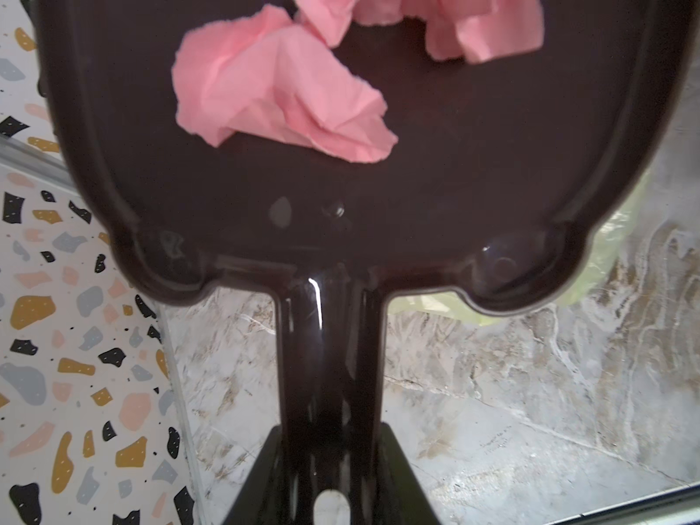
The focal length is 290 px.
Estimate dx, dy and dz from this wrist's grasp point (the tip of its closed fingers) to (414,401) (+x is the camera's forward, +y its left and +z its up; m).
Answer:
(0.292, -0.091, -0.114)

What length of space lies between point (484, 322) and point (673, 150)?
271 mm

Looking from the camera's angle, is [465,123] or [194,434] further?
[194,434]

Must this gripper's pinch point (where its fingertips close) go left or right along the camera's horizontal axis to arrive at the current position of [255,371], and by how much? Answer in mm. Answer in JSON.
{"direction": "left", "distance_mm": 142}

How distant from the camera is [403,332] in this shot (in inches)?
15.93

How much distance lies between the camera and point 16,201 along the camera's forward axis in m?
0.43

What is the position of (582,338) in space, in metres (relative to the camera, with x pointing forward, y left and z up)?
(0.353, -0.262, -0.082)

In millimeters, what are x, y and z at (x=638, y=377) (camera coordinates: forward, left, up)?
(334, -305, -115)

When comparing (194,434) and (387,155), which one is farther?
(194,434)

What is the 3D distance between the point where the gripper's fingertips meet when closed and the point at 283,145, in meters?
0.09

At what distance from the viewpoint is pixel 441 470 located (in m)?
0.36

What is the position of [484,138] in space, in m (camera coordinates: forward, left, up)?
(0.082, -0.035, 0.030)

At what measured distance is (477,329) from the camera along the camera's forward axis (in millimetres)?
382

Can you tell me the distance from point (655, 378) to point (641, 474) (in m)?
0.09

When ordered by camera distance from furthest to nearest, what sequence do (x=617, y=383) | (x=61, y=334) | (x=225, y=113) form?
(x=61, y=334)
(x=617, y=383)
(x=225, y=113)

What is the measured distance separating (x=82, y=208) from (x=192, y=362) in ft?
1.18

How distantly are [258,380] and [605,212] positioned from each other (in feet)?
1.50

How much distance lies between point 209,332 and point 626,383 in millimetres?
558

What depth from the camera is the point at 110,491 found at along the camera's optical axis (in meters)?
0.38

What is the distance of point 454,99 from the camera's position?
8.0 centimetres

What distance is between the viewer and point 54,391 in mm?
372

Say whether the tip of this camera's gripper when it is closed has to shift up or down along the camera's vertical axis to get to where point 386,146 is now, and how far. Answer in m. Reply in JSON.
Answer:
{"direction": "up", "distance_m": 0.083}

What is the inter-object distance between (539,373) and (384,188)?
0.37 metres

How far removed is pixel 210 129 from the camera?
0.07 meters

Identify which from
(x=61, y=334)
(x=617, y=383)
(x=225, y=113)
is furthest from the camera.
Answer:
(x=61, y=334)

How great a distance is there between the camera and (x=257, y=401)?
0.44 metres

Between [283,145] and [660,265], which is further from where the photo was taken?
[660,265]
